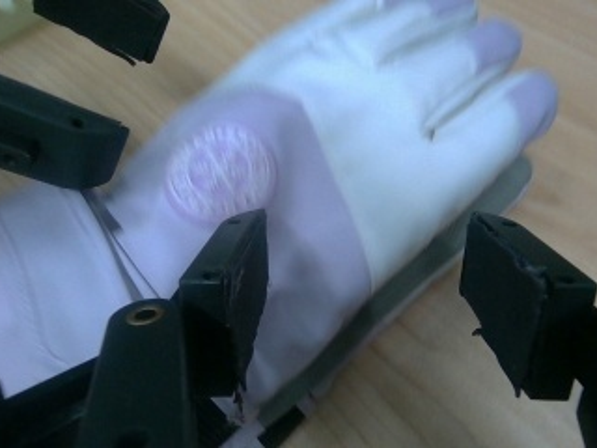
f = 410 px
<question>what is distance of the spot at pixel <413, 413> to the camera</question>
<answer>approx. 147 mm</answer>
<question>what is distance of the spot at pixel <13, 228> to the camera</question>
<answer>approx. 108 mm</answer>
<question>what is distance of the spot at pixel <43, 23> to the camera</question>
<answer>approx. 280 mm</answer>
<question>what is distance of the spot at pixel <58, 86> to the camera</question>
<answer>approx. 250 mm</answer>
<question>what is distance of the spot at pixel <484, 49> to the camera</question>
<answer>approx. 134 mm</answer>
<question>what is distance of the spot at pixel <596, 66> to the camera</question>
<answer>approx. 225 mm</answer>
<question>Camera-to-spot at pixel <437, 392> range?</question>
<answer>approx. 149 mm</answer>
